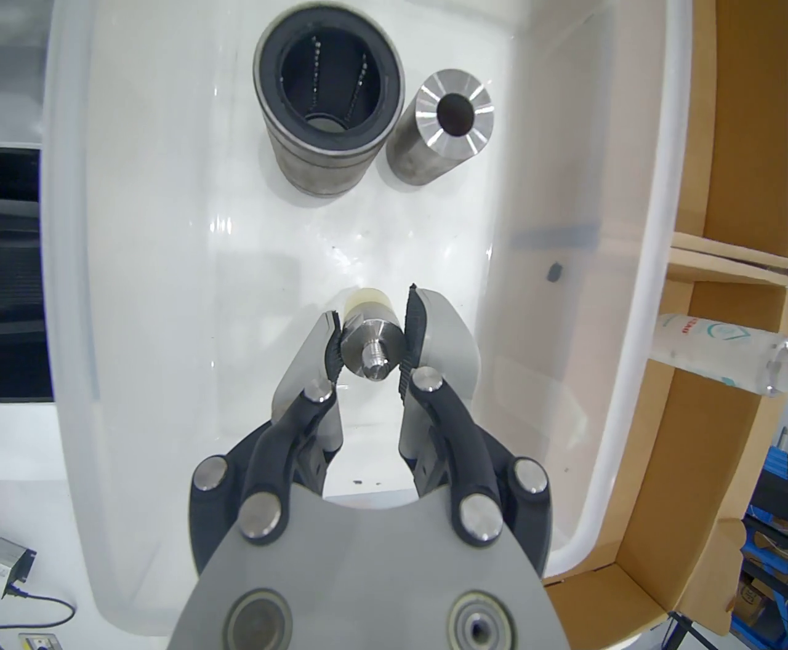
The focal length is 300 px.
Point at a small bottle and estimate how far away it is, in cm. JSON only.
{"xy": [704, 357], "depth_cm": 18.4}
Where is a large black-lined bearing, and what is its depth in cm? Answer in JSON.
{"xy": [329, 87], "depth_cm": 12.4}
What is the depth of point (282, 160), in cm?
13.3
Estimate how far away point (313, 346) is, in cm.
10.7
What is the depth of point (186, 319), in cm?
15.9
